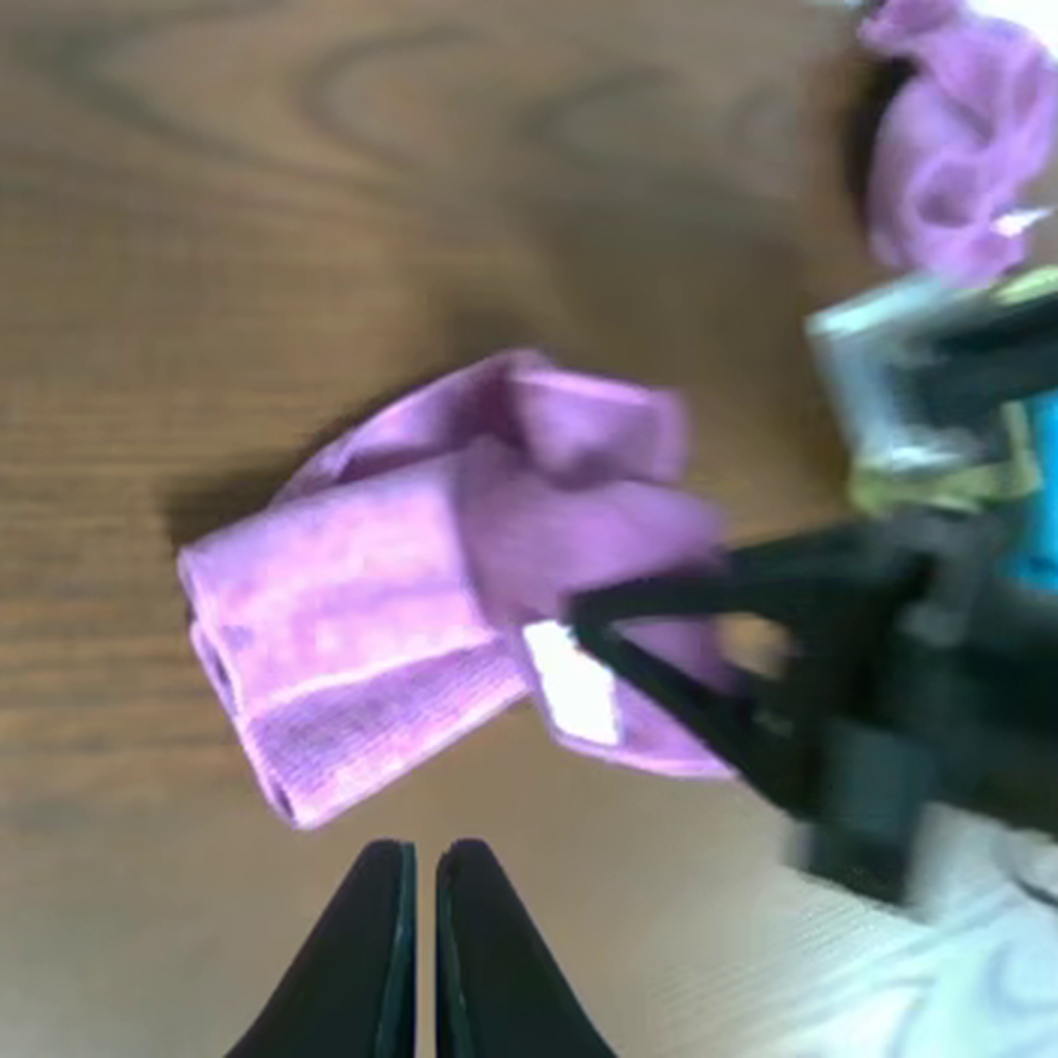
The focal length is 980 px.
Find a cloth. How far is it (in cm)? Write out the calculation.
Position in the image: (494, 500)
Edge pixels: (223, 699), (681, 410)
Span in the image = sqrt((681 - 223)**2 + (699 - 410)**2) = 542 px
Physical span ~ 16.0 cm
Distance = focal length * physical span / span in the image = 980 * 16.0 / 542 = 28.9 cm
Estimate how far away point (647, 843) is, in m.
0.397
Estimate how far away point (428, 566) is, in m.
0.307
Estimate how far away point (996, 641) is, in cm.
20.8
